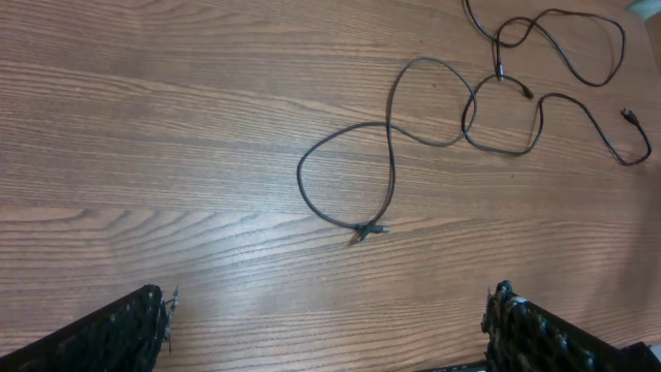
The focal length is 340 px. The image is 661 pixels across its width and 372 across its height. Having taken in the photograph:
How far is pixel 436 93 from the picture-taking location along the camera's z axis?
559mm

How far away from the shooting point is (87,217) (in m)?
0.356

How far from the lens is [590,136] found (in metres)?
0.670

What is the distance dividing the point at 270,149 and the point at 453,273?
1.046ft

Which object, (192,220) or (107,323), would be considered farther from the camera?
(192,220)

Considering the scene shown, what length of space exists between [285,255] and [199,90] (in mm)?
237

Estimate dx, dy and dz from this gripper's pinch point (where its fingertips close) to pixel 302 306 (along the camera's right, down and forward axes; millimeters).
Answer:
(-35, 113, 315)

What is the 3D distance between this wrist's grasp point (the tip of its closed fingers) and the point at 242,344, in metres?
0.334

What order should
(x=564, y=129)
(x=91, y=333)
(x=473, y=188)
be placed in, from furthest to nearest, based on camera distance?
(x=564, y=129)
(x=473, y=188)
(x=91, y=333)

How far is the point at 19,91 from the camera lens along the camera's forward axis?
0.362 m

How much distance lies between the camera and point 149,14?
429 millimetres

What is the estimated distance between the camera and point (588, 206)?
0.621 metres

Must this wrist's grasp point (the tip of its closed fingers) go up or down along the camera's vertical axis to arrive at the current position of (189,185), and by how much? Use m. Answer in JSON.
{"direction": "up", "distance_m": 0.035}

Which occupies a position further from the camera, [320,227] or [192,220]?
[320,227]

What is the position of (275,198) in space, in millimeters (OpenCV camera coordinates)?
(-72, 16, 429)

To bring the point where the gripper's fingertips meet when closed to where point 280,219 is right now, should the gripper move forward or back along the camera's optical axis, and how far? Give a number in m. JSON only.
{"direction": "forward", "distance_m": 0.330}

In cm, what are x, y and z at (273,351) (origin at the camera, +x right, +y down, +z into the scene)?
(-6.8, 19.2, 38.8)

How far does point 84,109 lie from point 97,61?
0.063 metres

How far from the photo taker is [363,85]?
51.4 cm

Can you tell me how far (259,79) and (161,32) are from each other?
135 mm

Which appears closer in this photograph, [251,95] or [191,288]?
[191,288]

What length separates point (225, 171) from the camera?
0.416 metres

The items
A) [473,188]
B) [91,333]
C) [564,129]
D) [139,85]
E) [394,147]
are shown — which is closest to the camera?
[91,333]

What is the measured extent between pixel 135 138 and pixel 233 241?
166mm

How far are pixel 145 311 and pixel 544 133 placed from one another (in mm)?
715

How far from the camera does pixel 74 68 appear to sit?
38.5 centimetres

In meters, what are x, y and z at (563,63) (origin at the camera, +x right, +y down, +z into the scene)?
(0.485, -0.258, 0.695)
